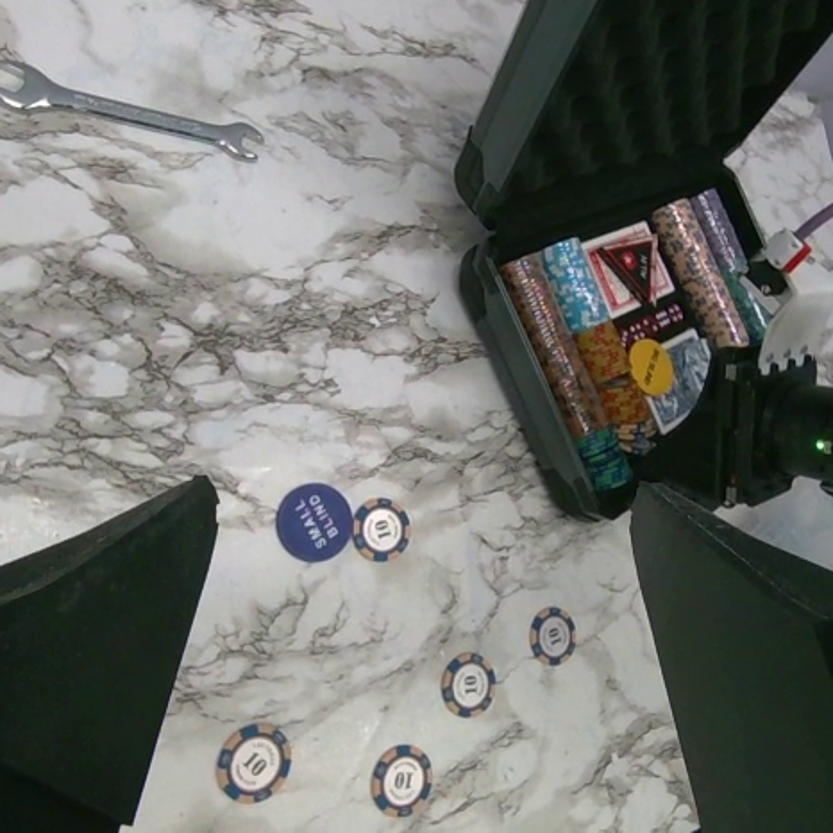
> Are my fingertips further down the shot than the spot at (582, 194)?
yes
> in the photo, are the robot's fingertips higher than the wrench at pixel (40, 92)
no
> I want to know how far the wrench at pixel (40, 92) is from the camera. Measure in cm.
39.7
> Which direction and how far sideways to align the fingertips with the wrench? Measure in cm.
left 22.9
